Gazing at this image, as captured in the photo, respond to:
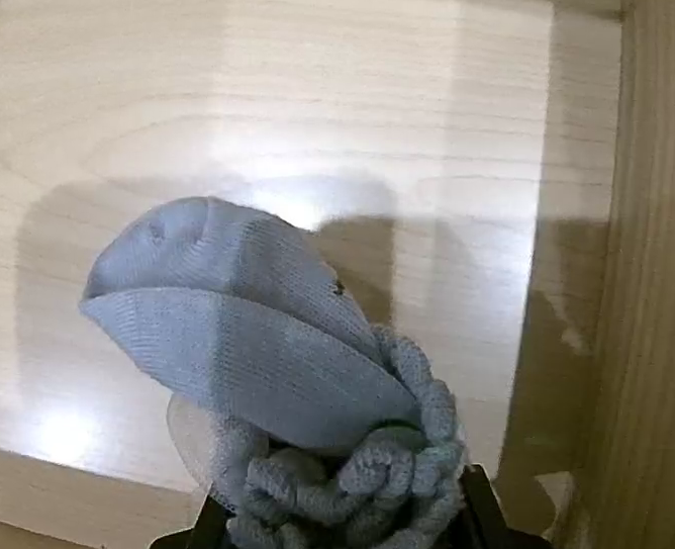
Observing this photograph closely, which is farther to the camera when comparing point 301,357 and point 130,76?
point 130,76

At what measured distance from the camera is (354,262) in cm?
15.2

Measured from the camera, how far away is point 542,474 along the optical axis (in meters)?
0.153

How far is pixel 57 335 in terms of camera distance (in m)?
0.158

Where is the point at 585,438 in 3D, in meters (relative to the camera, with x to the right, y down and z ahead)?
(0.064, 0.042, 0.149)

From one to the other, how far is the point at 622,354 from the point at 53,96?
0.530 ft

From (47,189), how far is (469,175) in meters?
0.111

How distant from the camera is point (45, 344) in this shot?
0.518ft

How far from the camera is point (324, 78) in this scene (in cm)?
15.2

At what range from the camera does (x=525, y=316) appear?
15.1 cm

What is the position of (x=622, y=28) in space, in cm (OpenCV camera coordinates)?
(7.5, -6.7, 14.6)

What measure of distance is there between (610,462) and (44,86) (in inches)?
6.95

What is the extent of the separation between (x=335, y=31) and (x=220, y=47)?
30 millimetres

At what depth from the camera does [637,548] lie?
0.346 ft

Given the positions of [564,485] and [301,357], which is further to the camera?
[564,485]

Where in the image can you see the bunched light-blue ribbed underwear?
(250, 337)

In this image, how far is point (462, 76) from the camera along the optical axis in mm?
149
